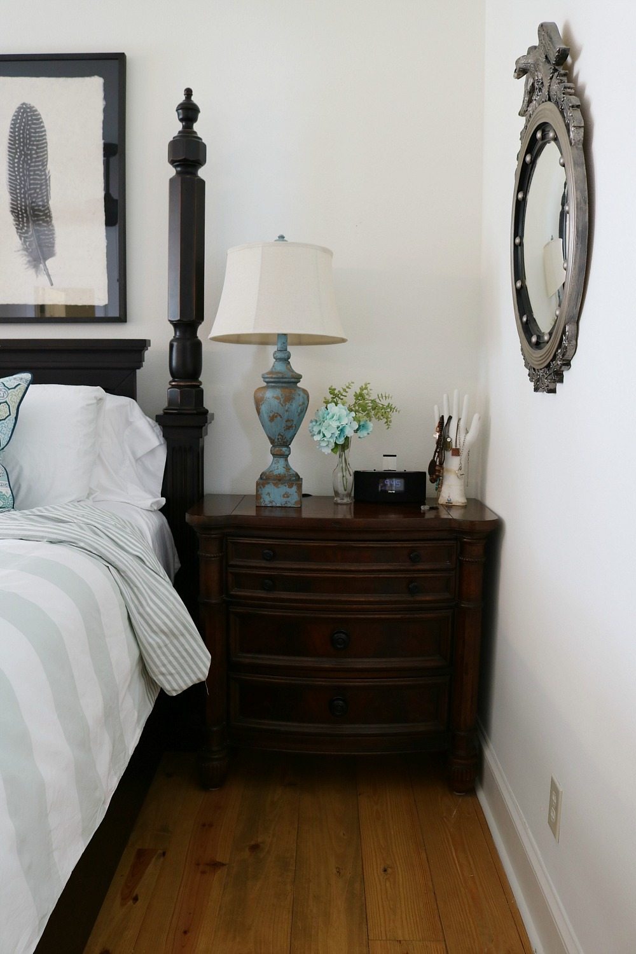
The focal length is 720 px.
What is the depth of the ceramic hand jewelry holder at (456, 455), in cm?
217.8
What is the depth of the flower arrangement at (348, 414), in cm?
213.1
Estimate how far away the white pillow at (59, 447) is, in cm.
199.4
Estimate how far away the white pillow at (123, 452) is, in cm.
223.0
